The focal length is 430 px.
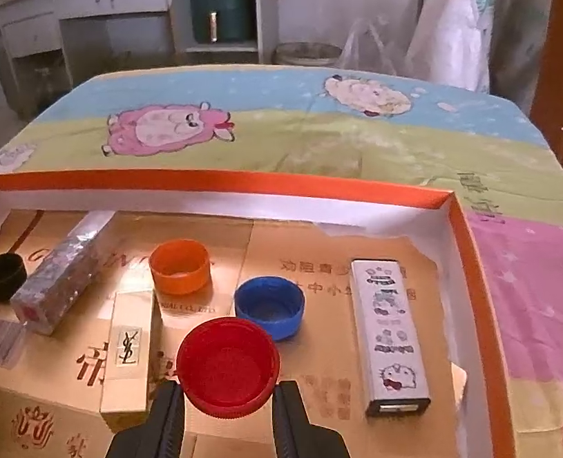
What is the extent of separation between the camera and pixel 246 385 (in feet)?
0.396

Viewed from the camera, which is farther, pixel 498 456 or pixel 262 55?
pixel 262 55

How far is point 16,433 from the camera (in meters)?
0.137

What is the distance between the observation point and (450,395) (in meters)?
0.158

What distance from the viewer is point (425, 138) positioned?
1.133 ft

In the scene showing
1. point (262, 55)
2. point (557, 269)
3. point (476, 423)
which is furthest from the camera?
point (262, 55)

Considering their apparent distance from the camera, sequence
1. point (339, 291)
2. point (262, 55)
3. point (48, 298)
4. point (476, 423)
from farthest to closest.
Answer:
point (262, 55), point (339, 291), point (48, 298), point (476, 423)

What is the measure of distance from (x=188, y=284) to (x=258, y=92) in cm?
27.5

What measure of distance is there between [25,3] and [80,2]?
0.291m

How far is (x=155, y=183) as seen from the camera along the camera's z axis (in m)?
0.239

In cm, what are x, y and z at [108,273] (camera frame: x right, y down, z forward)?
(-9.0, 2.2, 21.0)

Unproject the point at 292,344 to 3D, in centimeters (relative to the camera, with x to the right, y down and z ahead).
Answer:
(0.5, 4.9, 17.8)

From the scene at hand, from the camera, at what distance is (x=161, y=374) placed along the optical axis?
162mm

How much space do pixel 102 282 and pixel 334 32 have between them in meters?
1.867

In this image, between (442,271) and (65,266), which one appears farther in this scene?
(442,271)

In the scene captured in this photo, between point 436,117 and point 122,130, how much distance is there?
291mm

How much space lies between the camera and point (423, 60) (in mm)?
1243

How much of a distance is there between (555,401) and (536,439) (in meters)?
0.025

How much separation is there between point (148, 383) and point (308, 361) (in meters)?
0.066

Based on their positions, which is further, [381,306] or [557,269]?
[557,269]

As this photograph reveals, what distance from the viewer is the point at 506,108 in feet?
1.411

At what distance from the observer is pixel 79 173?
23.9 cm

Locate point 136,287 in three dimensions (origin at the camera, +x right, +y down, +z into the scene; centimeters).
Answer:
(-7.2, 2.8, 20.3)
